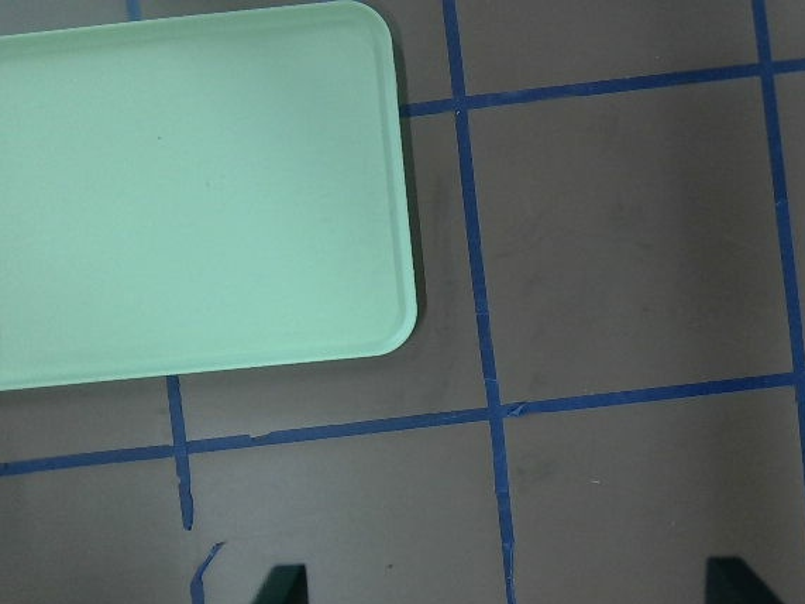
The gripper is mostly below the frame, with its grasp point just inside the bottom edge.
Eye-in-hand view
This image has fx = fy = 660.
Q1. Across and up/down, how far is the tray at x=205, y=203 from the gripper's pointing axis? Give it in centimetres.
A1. 20.6 centimetres to the left / 12.6 centimetres up

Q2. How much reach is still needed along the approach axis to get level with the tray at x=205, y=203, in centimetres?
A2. Roughly 35.4 centimetres

